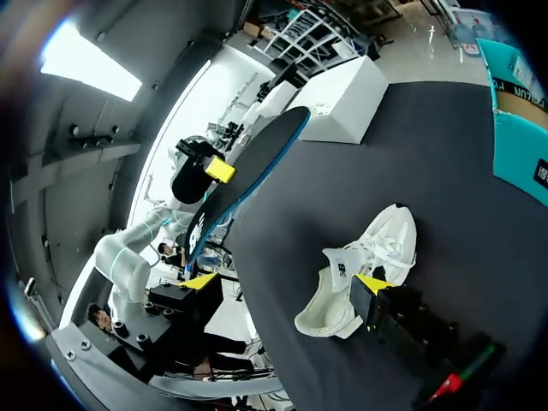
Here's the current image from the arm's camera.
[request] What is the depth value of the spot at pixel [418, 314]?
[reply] around 0.05 meters
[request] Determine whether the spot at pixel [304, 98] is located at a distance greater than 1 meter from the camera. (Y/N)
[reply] N
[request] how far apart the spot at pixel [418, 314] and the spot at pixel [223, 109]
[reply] around 4.84 meters
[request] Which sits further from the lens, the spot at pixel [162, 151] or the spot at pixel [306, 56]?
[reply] the spot at pixel [162, 151]
